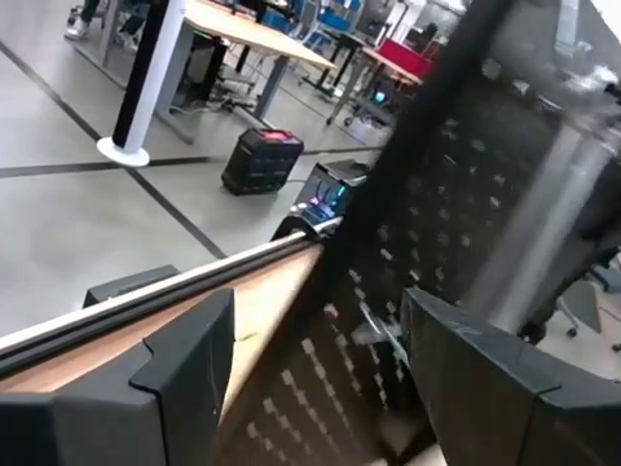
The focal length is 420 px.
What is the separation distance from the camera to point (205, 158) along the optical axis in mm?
2896

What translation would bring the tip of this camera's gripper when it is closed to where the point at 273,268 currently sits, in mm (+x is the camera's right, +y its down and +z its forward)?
(-66, 40, 594)

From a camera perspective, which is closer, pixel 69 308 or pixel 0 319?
pixel 0 319

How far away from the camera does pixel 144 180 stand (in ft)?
7.532

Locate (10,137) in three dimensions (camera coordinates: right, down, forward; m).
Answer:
(-1.510, -0.480, 2.014)

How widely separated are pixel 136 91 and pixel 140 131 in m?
0.229

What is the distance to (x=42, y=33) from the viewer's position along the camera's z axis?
329.6 centimetres

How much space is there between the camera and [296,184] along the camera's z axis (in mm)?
3288

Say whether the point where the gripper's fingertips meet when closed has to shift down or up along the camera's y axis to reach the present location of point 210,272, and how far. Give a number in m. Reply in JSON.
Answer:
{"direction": "down", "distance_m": 0.037}

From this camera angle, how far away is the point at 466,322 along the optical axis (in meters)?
0.086

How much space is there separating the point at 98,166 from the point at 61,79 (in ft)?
3.643

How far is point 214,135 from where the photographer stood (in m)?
3.331

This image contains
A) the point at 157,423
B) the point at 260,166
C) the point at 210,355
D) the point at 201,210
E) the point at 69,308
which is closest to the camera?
the point at 157,423

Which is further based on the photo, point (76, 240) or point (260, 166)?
point (260, 166)

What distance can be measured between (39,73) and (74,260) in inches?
73.68

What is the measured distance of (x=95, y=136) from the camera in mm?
2415

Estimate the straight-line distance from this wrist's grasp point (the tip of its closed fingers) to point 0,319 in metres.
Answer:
1.526

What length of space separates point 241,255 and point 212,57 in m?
3.096

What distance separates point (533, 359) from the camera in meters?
0.071

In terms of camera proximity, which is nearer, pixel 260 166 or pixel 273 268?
pixel 273 268

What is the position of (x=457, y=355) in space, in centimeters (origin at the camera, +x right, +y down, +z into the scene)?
(2.7, 2.3, 8.0)

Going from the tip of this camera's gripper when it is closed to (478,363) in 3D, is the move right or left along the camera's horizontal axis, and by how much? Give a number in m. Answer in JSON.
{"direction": "right", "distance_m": 0.025}

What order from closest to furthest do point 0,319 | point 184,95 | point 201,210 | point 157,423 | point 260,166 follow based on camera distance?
point 157,423
point 0,319
point 201,210
point 260,166
point 184,95

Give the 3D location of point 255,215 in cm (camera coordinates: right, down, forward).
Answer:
(-34.2, -10.7, 257.7)

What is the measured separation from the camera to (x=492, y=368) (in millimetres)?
70

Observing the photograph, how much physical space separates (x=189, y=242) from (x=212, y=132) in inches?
61.78

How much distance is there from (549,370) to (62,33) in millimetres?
4460
